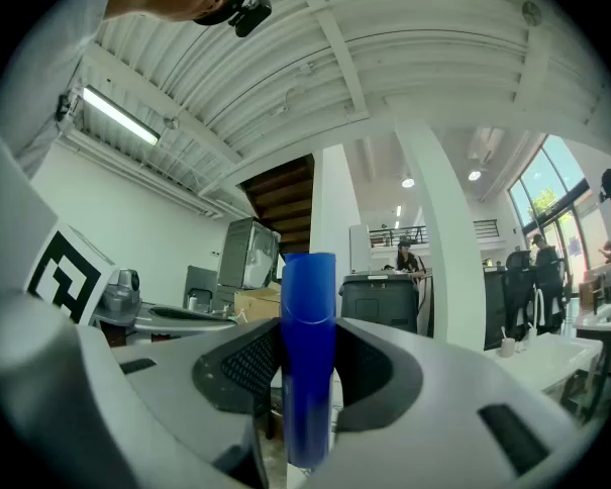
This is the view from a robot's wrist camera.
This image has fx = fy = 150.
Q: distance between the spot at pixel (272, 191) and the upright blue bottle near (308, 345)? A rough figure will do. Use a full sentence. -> The Euclidean distance from the spot at pixel (272, 191) to the upright blue bottle near (308, 345) measures 2.5 m.
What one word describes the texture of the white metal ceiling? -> Corrugated
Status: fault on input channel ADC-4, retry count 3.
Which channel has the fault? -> The fault is on channel ADC-4.
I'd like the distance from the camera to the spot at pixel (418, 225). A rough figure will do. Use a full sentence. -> The distance between the lens and the spot at pixel (418, 225) is 5.1 m.
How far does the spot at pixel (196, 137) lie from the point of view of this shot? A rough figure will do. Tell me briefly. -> The spot at pixel (196, 137) sits 1.4 m from the camera.
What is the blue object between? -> The blue object is between the two gripper fingers.
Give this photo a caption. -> A gripper closes around a blue object in a bright, white-walled workspace with a high ceiling.
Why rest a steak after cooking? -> To help it keep its juices
